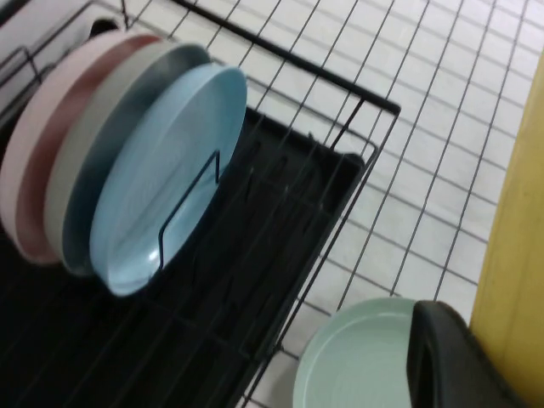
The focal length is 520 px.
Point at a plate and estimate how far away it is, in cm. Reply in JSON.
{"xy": [91, 146], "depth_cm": 27.6}
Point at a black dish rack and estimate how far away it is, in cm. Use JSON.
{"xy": [185, 342], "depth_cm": 42.4}
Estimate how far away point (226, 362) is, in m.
0.423
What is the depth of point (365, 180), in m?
0.507
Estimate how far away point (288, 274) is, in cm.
46.1
